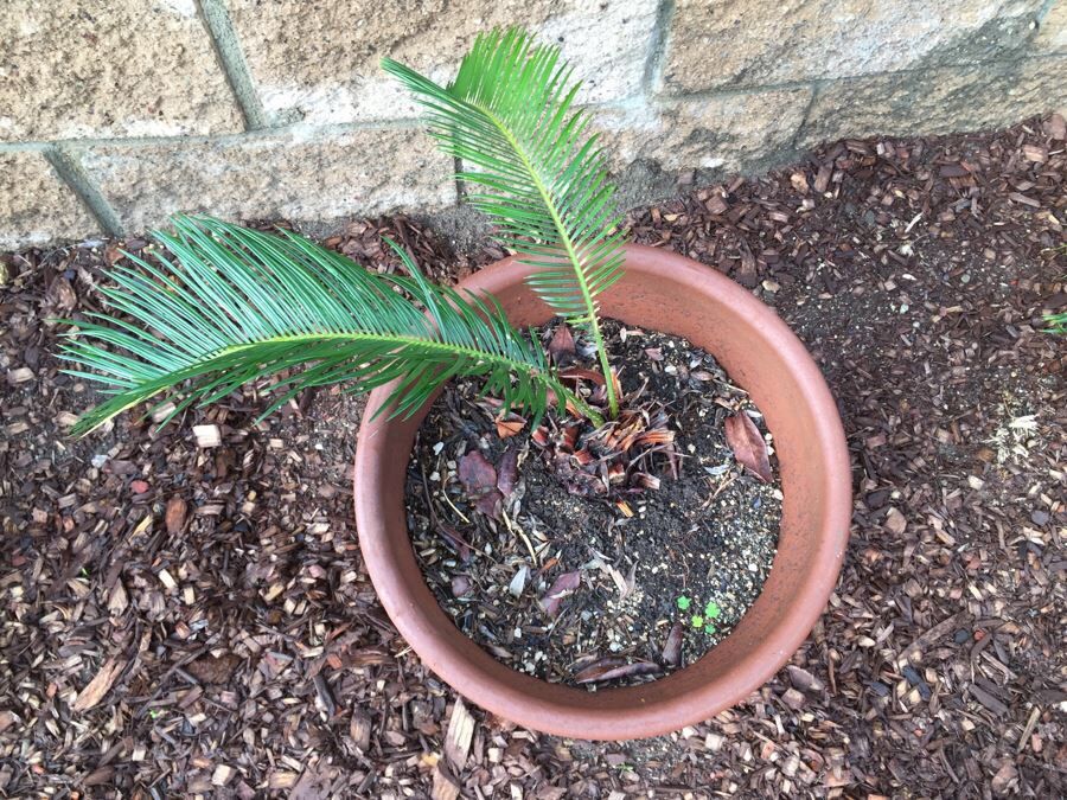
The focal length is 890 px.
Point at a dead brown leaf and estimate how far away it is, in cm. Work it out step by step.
Pixel: (748, 446)
Edge pixels: (732, 416), (767, 481)
Apparent size = sqrt((767 - 732)**2 + (481 - 416)**2) = 74 px
True size ~ 6.3 cm
Depth = focal length * true size / apparent size = 890 * 6.3 / 74 = 75.8 cm
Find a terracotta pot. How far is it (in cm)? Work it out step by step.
Pixel: (800, 523)
Edge pixels: (438, 672), (818, 370)
Apparent size = sqrt((818 - 438)**2 + (672 - 370)**2) = 485 px
True size ~ 38.0 cm
Depth = focal length * true size / apparent size = 890 * 38.0 / 485 = 69.7 cm
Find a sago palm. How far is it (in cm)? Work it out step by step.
Pixel: (361, 309)
Edge pixels: (76, 428), (607, 181)
Apparent size = sqrt((607 - 76)**2 + (428 - 181)**2) = 586 px
True size ~ 39.5 cm
Depth = focal length * true size / apparent size = 890 * 39.5 / 586 = 60.0 cm
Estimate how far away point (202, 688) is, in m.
0.750
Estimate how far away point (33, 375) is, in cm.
82.2
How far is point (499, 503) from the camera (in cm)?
75.0
